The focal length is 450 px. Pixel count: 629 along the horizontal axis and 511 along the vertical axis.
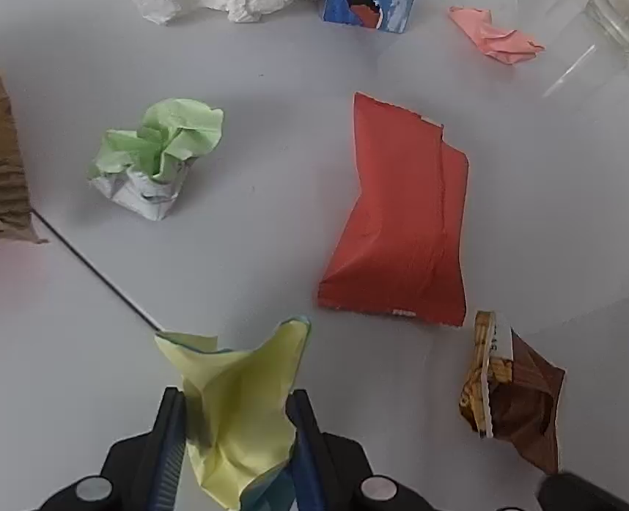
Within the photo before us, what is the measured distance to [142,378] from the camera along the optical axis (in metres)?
0.124

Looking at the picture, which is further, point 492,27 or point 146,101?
point 492,27

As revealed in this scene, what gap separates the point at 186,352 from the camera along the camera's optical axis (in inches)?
3.91

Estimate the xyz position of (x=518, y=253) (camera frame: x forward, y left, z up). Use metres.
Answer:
(0.194, -0.095, 0.003)

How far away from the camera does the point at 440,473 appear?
14.3 cm

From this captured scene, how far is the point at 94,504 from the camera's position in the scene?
6.2 cm

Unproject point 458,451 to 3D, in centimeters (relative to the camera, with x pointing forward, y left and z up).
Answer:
(14.9, -5.5, -6.9)

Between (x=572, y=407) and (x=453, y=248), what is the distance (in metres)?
0.105

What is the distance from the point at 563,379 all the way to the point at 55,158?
0.738 feet

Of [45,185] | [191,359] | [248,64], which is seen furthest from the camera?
[248,64]

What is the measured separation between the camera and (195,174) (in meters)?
0.155

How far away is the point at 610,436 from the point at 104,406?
22.8 centimetres

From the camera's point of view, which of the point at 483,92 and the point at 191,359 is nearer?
the point at 191,359

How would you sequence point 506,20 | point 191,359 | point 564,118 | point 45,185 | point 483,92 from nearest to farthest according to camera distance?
point 191,359 → point 45,185 → point 483,92 → point 564,118 → point 506,20

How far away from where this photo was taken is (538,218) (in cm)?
20.9

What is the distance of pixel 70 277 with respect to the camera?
127 mm

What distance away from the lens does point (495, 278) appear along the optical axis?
18.4 cm

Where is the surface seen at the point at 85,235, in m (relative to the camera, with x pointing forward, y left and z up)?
(0.134, 0.074, 0.008)

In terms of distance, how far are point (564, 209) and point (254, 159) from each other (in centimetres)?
17.0

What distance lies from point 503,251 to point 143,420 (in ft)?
0.529

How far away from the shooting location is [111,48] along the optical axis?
16.7 cm

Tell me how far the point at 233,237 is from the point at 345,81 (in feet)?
0.324

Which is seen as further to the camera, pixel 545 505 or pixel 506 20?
pixel 506 20
